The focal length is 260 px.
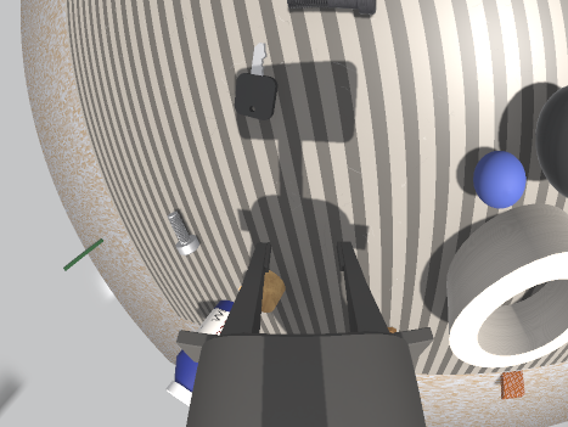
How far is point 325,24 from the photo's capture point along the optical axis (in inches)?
4.29

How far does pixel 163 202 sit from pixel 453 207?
9.91 inches

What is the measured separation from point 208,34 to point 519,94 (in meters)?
0.19

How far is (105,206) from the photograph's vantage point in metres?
2.08

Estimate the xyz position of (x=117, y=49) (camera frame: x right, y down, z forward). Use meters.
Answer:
(-0.162, -0.149, 0.173)

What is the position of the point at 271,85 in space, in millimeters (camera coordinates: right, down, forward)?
(-8, -73, 137)

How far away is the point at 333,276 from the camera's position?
19.9 cm

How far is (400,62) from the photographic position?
10.5 centimetres

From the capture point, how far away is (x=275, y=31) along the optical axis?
4.76 inches

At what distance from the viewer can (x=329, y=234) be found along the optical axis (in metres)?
0.18

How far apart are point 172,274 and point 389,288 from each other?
273 mm

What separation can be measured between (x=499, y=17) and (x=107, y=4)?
314mm

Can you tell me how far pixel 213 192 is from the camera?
0.676 ft

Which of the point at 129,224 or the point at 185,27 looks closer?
the point at 185,27

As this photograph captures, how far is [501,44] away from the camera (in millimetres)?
74
